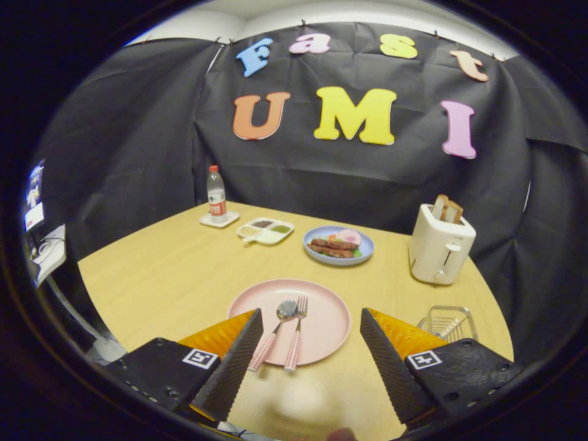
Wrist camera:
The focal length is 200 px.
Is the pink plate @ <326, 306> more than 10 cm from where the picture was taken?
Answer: yep
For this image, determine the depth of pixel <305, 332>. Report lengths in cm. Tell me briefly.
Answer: Around 27.3 cm.
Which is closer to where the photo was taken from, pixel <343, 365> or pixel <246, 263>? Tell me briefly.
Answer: Pixel <343, 365>, by the look of it.
